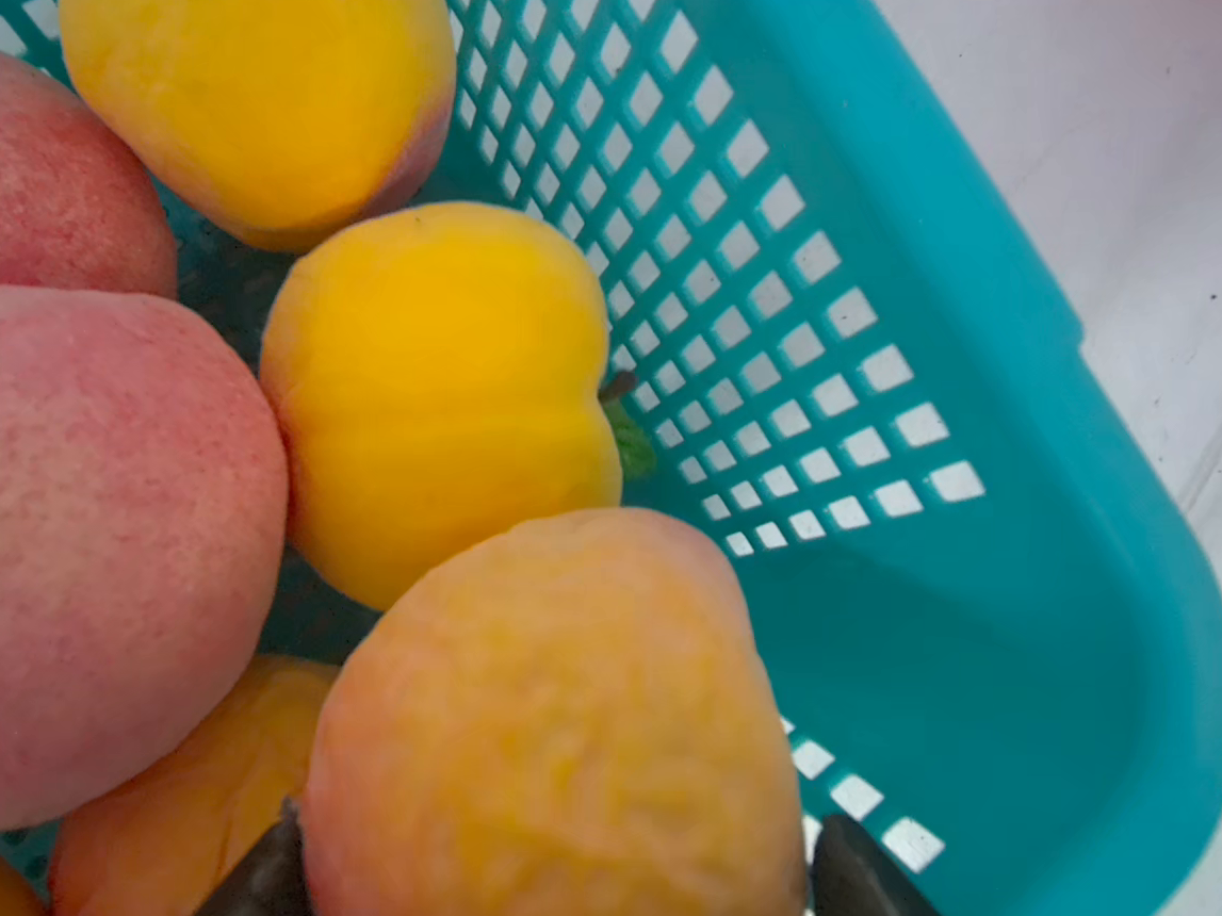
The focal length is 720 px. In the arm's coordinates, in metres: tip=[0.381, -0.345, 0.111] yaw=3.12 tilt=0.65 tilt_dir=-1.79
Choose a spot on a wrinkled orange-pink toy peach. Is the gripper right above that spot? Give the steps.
Wrinkled orange-pink toy peach: at (550, 764)
Spot straight below the gripper: (544, 847)
Gap right in the image ≈ -0.003 m
Gap up in the image ≈ 0.016 m
Image right, in the arm's axes = (cos(yaw), sin(yaw)) = (cos(3.12), sin(3.12)) = (-1.000, 0.022)
Image up, in the arm's axes = (-sin(yaw), cos(yaw)) = (-0.022, -1.000)
Move = gap right · image right + gap up · image up = -0.003 · (-1.000, 0.022) + 0.016 · (-0.022, -1.000) = (0.003, -0.016) m
New position = tip + move = (0.381, -0.345) + (0.003, -0.016) = (0.384, -0.361) m
Distance to move = √(0.003² + (-0.016)²) = 0.016 m
Lined up (within 0.02 m)? 0.016 < 0.02, so yes
